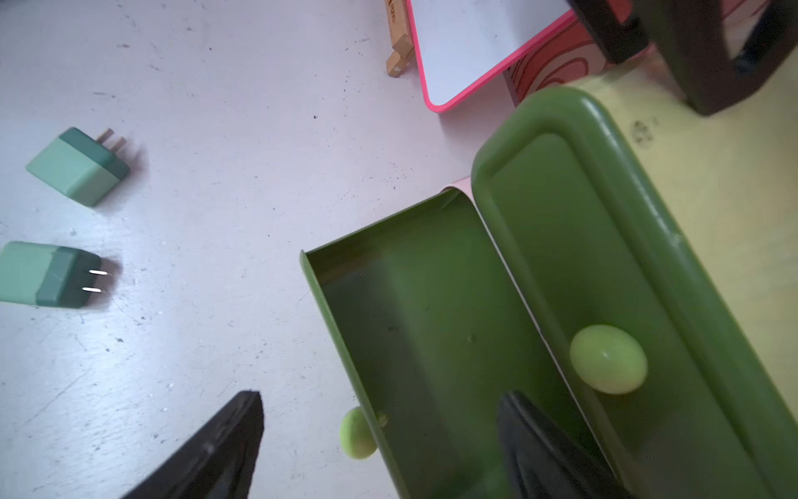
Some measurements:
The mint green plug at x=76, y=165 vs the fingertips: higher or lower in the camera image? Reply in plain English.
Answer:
In the camera image, the mint green plug at x=76, y=165 appears higher than the fingertips.
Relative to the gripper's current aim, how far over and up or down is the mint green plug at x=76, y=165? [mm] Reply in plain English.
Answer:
The horizontal and vertical correction to target the mint green plug at x=76, y=165 is 248 mm to the left and 45 mm up.
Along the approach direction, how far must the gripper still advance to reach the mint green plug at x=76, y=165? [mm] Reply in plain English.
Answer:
The approach-axis offset between the TCP and the mint green plug at x=76, y=165 is 160 mm.
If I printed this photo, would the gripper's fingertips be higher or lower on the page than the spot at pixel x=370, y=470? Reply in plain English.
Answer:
The gripper's fingertips are higher in the photo.
